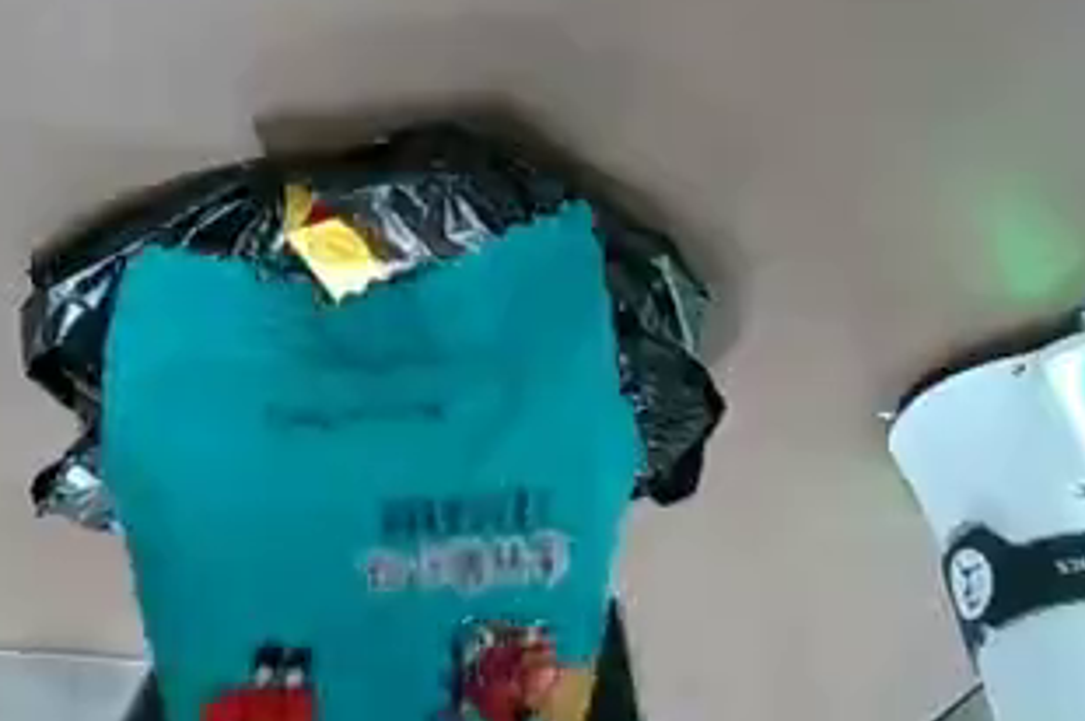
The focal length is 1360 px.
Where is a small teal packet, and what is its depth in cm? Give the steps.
Location: (376, 488)
Edges: (153, 647), (605, 598)
Span in the image = √((605 - 153)² + (647 - 598)²) = 455 px
True span ≈ 4.0 cm
Distance from the camera = focal length × true span / span in the image = 1360 × 4.0 / 455 = 12.0 cm
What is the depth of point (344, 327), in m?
0.130
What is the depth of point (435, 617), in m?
0.118
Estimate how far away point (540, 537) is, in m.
0.121
